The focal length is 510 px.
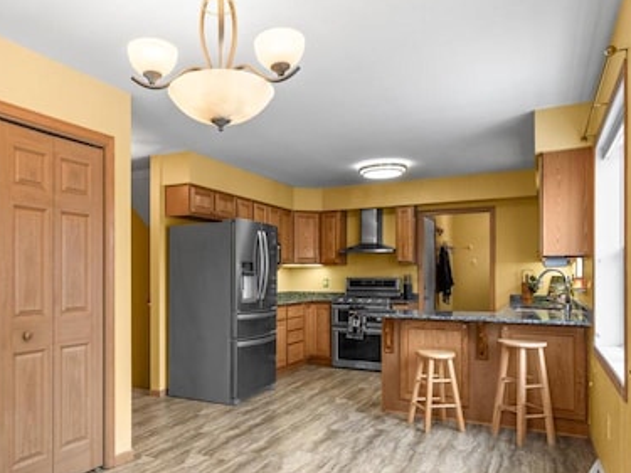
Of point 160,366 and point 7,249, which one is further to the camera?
point 160,366

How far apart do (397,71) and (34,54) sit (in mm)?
2113

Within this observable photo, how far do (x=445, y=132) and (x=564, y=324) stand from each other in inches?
72.1

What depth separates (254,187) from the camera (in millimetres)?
6198

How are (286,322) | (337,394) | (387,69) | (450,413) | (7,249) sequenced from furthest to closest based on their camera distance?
(286,322) → (337,394) → (450,413) → (387,69) → (7,249)

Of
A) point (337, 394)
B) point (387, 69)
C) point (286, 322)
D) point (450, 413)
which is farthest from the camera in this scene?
point (286, 322)

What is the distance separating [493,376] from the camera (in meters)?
4.22

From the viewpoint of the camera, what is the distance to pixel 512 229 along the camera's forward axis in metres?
6.90

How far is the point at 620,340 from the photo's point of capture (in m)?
3.46

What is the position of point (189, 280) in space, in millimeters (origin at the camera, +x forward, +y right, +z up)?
(4867, -1256, -434)

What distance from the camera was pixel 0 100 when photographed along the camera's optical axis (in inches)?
97.9

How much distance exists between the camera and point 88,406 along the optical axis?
2.88 meters

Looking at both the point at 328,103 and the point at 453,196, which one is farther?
the point at 453,196

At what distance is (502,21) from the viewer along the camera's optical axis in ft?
8.86

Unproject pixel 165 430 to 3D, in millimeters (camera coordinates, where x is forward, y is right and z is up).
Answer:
(3794, -1187, -1531)

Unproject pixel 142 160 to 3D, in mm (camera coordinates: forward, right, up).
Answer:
(5271, -1858, 804)

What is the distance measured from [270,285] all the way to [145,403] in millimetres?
1712

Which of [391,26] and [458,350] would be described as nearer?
[391,26]

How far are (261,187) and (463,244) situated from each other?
172 inches

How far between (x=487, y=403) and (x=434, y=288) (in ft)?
12.0

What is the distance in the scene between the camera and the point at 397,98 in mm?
3732

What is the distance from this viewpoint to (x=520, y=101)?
3913 mm

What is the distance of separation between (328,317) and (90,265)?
4.38m
